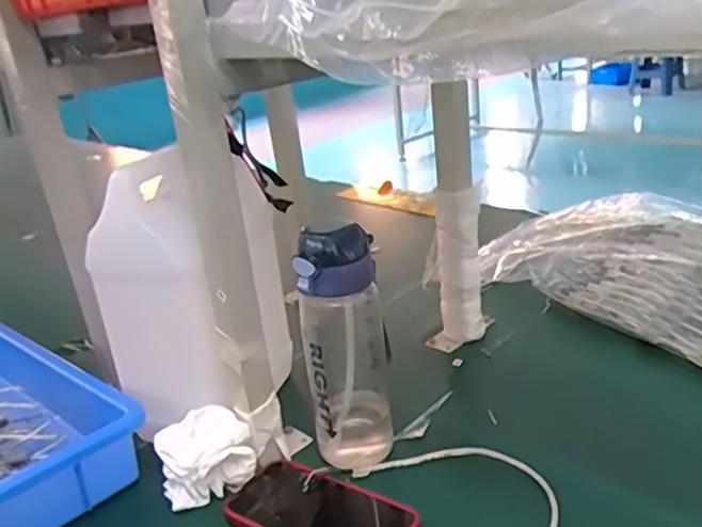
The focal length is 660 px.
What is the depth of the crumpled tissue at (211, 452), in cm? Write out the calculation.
Edge pixels: (162, 472), (254, 449)
Real span ≈ 8.9 cm
Span in pixels = sqrt((254 - 162)^2 + (472 - 449)^2) = 95 px
Distance from the camera = focal length * real span / span in pixels = 660 * 8.9 / 95 = 61.8 cm
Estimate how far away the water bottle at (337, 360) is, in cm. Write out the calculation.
Edge pixels: (327, 222), (364, 466)
Real span ≈ 23.1 cm
Span in pixels = sqrt((364 - 327)^2 + (466 - 222)^2) = 247 px
Distance from the camera = focal length * real span / span in pixels = 660 * 23.1 / 247 = 61.7 cm
